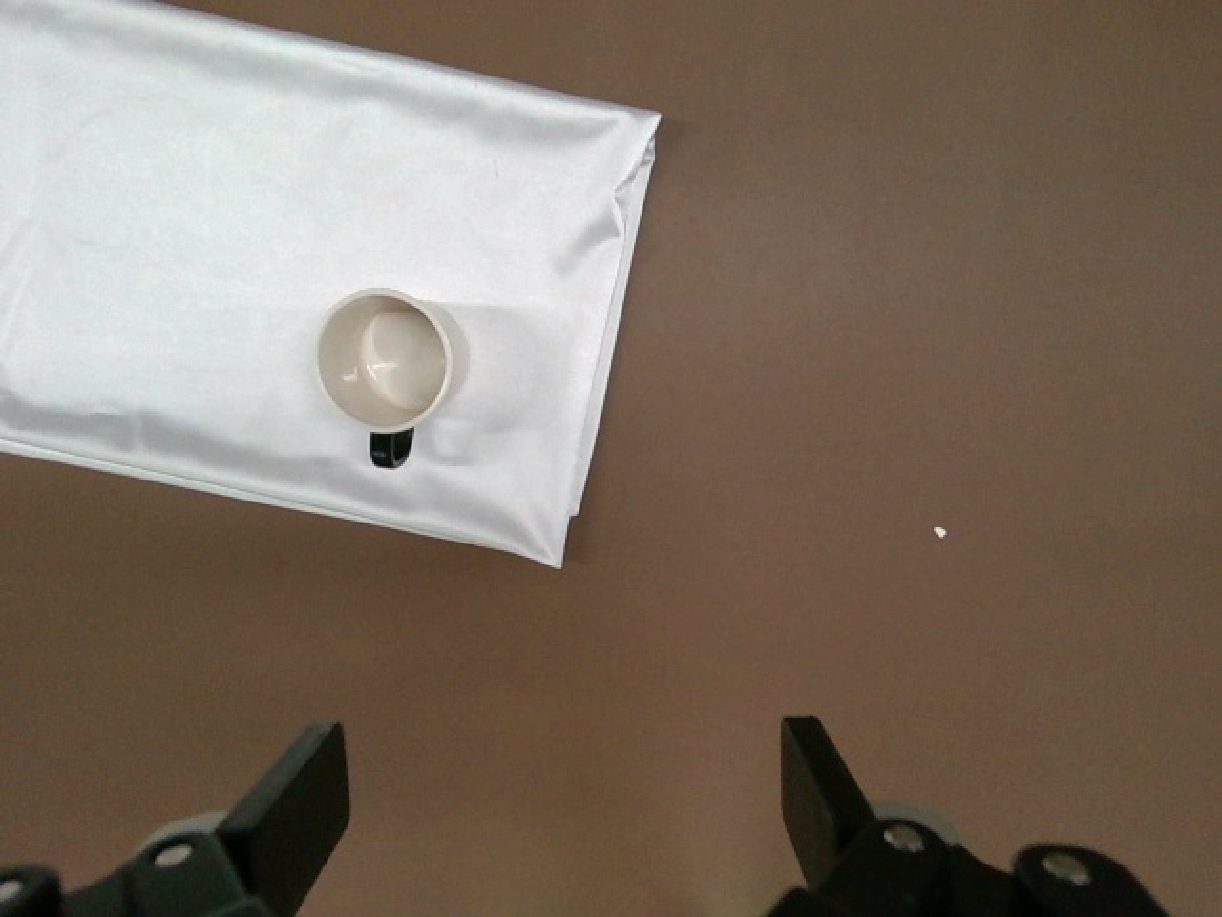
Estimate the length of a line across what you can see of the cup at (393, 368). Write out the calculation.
Actual span ≈ 9.8 cm
Edges: (339, 404), (446, 334)
Apparent span = √((446 − 339)² + (404 − 334)²) = 128 px
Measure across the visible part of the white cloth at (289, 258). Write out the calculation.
Actual span ≈ 35.2 cm
Edges: (240, 497), (334, 45)
Apparent span = √((334 − 240)² + (497 − 45)²) = 462 px
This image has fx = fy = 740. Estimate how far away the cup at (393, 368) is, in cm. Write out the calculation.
Distance from the camera = focal length × actual span ÷ apparent span = 740 × 9.8 ÷ 128 = 56.7 cm
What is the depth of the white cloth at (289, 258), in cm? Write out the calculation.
Distance from the camera = focal length × actual span ÷ apparent span = 740 × 35.2 ÷ 462 = 56.4 cm
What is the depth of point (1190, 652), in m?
0.616
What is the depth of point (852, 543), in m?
0.603
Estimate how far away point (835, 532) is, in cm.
60.1
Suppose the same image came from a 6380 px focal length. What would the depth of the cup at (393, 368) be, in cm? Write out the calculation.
Distance from the camera = focal length × actual span ÷ apparent span = 6380 × 9.8 ÷ 128 = 488.5 cm
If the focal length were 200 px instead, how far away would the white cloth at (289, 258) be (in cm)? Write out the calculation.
Distance from the camera = focal length × actual span ÷ apparent span = 200 × 35.2 ÷ 462 = 15.2 cm
